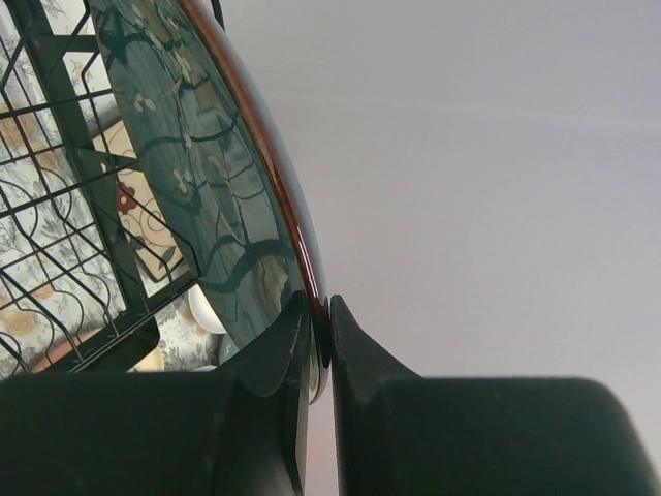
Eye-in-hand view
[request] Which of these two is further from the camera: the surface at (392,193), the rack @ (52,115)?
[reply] The surface at (392,193)
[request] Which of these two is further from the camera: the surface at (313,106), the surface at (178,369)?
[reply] The surface at (178,369)
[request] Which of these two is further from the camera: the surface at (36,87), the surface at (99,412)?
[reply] The surface at (36,87)
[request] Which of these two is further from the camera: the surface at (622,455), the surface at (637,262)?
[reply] The surface at (637,262)
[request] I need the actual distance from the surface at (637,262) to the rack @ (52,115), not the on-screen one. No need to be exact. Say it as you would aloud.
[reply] Sixty-five centimetres
